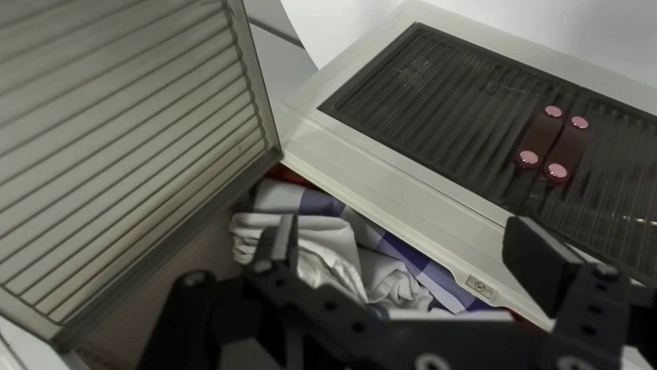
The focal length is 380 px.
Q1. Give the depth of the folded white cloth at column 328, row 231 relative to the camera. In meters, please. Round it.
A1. ~0.30 meters

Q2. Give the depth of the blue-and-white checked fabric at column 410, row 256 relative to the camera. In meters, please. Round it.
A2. ~0.32 meters

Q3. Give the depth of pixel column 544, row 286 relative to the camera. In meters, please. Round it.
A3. ~0.13 meters

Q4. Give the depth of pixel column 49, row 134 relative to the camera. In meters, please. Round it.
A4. ~0.18 meters

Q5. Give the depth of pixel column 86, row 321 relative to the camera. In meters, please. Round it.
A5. ~0.24 meters

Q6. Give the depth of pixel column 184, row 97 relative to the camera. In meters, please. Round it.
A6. ~0.24 meters

